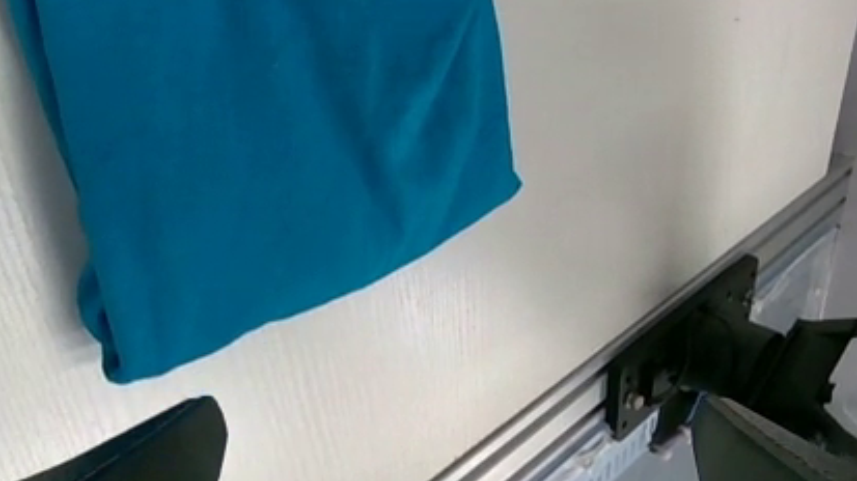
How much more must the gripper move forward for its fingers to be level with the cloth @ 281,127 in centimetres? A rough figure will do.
13 cm.
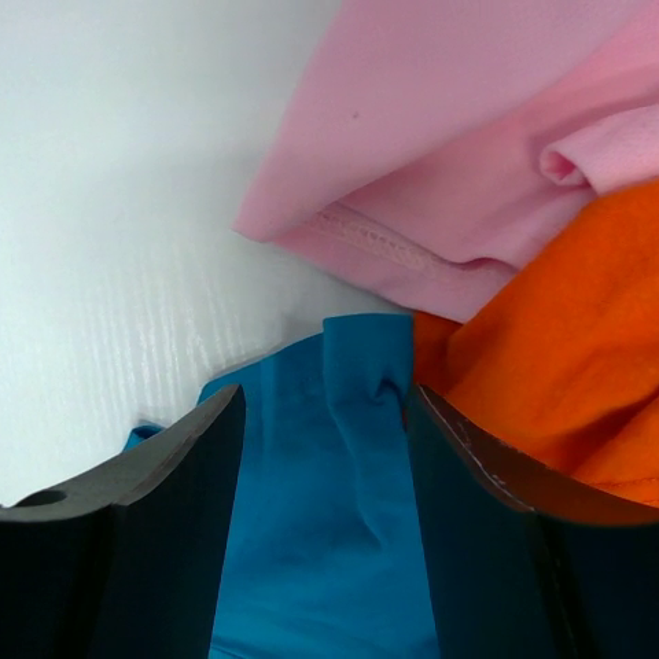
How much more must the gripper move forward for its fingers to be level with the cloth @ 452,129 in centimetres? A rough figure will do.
5 cm.
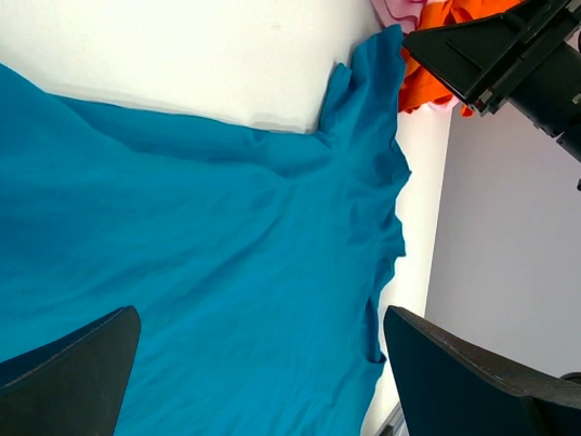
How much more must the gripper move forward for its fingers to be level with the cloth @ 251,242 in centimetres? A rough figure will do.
13 cm.
